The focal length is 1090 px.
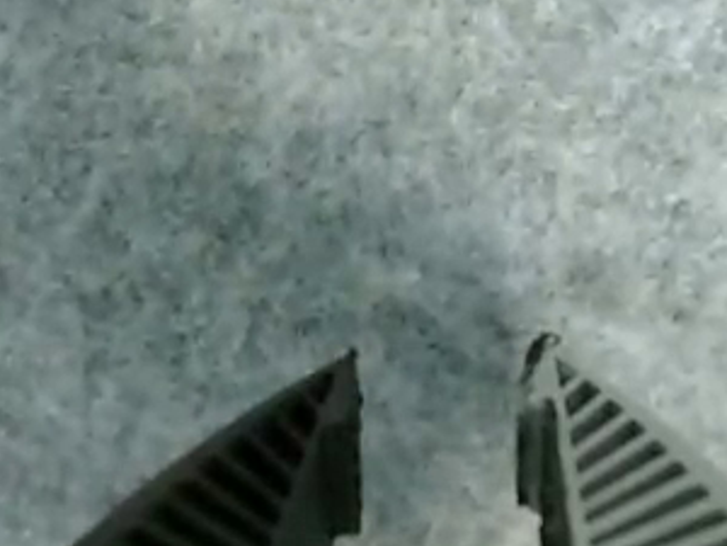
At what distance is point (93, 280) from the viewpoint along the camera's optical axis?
14.5 centimetres

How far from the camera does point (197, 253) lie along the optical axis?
14.2 centimetres

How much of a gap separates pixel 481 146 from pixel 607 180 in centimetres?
1.6

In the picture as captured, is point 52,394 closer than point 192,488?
No

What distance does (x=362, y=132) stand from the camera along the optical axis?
13.8cm

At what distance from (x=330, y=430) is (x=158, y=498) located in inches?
0.79

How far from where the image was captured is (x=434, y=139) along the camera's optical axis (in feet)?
0.445

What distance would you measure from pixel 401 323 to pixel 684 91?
0.147 feet

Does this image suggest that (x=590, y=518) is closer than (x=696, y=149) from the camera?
Yes

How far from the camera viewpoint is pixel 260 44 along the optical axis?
0.141m

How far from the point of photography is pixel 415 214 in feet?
0.446

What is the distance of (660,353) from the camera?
12.9 centimetres

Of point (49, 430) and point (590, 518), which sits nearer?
point (590, 518)

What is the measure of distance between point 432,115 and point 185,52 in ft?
0.111

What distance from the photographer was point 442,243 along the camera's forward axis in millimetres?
135

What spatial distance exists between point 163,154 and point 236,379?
31 mm

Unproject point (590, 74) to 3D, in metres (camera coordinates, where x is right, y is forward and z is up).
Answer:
(0.028, 0.132, 0.024)

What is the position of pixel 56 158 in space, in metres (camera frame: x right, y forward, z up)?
(-0.040, 0.147, 0.015)

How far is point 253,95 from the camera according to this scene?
14.1 centimetres

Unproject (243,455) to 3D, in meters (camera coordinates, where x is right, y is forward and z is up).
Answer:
(-0.012, 0.115, -0.019)

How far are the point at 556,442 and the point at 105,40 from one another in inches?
3.20
